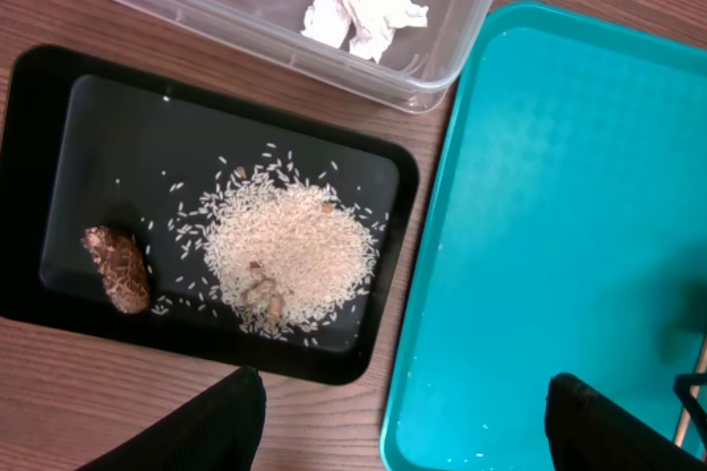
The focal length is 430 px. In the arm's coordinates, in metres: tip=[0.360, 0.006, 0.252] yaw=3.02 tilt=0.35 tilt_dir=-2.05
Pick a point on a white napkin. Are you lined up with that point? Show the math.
White napkin: at (360, 20)
Spot straight below the gripper: (366, 241)
Offset right in the picture ≈ -0.005 m
Offset up in the picture ≈ 0.157 m
Picture right, in the arm's axes = (cos(yaw), sin(yaw)) = (cos(3.02), sin(3.02)) = (-0.993, 0.121)
Picture up, in the arm's axes = (-sin(yaw), cos(yaw)) = (-0.121, -0.993)
Move = offset right * picture right + offset up * picture up = -0.005 * (-0.993, 0.121) + 0.157 * (-0.121, -0.993) = (-0.014, -0.157) m
Goal = tip + move = (0.360, 0.006) + (-0.014, -0.157) = (0.346, -0.151) m
Distance to move = sqrt((-0.014)^2 + (-0.157)^2) = 0.158 m
Lined up (within 0.02 m)? 0.158 >= 0.02, so no
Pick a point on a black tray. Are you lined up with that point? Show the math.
Black tray: at (75, 145)
Spot straight below the gripper: (366, 241)
Offset right in the picture ≈ -0.213 m
Offset up in the picture ≈ 0.072 m
Picture right, in the arm's axes = (cos(yaw), sin(yaw)) = (cos(3.02), sin(3.02)) = (-0.993, 0.121)
Picture up, in the arm's axes = (-sin(yaw), cos(yaw)) = (-0.121, -0.993)
Move = offset right * picture right + offset up * picture up = -0.213 * (-0.993, 0.121) + 0.072 * (-0.121, -0.993) = (0.203, -0.097) m
Goal = tip + move = (0.360, 0.006) + (0.203, -0.097) = (0.563, -0.091) m
Distance to move = sqrt(0.203^2 + (-0.097)^2) = 0.225 m
Lined up (within 0.02 m)? 0.225 >= 0.02, so no
